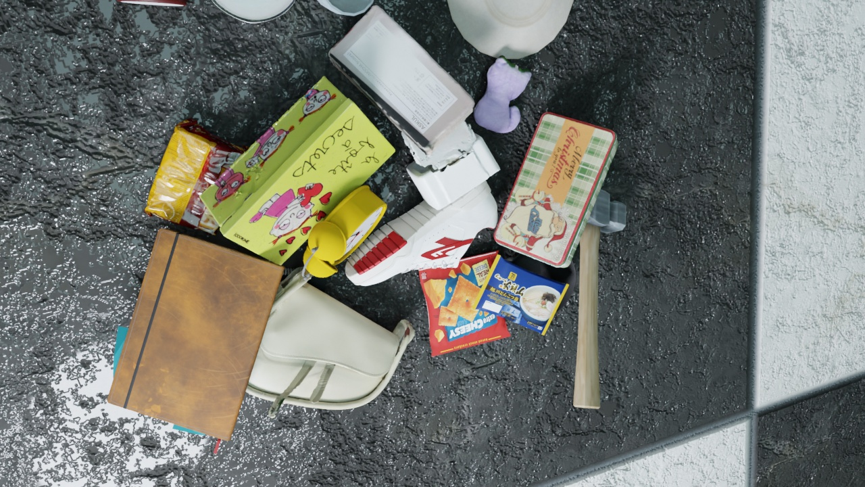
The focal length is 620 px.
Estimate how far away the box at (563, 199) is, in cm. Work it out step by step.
Edge pixels: (583, 122), (528, 257)
True span parallel to the image plane: about 20.8 cm
Span in the image = sqrt((583 - 528)^2 + (257 - 122)^2) = 146 px
Depth = focal length * true span / span in the image = 620 * 20.8 / 146 = 88.3 cm
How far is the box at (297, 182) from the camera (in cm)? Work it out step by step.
Edge pixels: (361, 109), (231, 241)
True span parallel to the image plane: about 23.4 cm
Span in the image = sqrt((361 - 231)^2 + (241 - 109)^2) = 185 px
Depth = focal length * true span / span in the image = 620 * 23.4 / 185 = 78.4 cm
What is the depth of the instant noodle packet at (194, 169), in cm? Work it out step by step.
Edge pixels: (196, 121), (164, 219)
True span parallel to the image plane: about 13.3 cm
Span in the image = sqrt((196 - 164)^2 + (219 - 121)^2) = 103 px
Depth = focal length * true span / span in the image = 620 * 13.3 / 103 = 80.1 cm
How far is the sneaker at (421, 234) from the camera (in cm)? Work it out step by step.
Edge pixels: (345, 263), (498, 216)
True span parallel to the image plane: about 23.0 cm
Span in the image = sqrt((498 - 345)^2 + (263 - 216)^2) = 160 px
Depth = focal length * true span / span in the image = 620 * 23.0 / 160 = 89.1 cm
